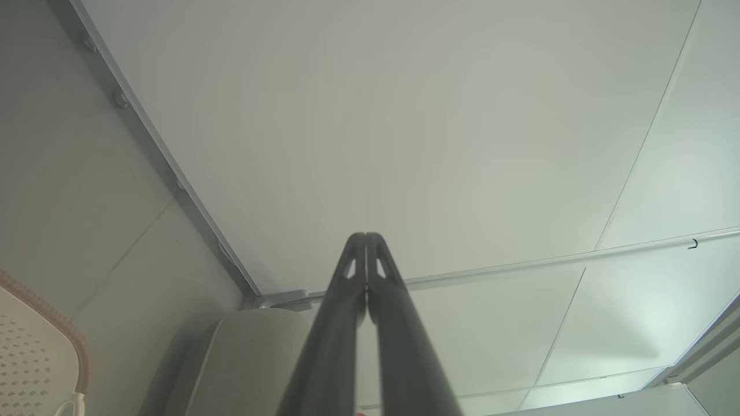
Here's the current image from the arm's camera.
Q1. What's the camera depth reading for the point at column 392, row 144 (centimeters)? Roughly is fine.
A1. 64

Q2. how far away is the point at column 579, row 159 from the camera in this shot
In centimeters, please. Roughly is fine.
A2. 63

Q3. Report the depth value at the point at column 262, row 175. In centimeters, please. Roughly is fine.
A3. 71

